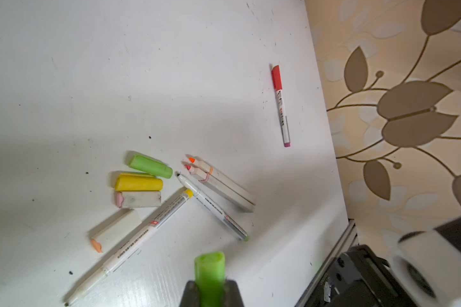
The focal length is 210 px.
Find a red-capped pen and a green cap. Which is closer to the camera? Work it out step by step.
Red-capped pen: pixel (281, 106), depth ~ 39.9 cm
Green cap: pixel (209, 276), depth ~ 8.5 cm
Compare the depths: 8.5 < 39.9
Answer: green cap
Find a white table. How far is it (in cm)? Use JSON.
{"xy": [38, 79], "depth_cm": 15.4}
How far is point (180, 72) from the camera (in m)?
0.25
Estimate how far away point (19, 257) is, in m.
0.14
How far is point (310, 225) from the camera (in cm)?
43.6
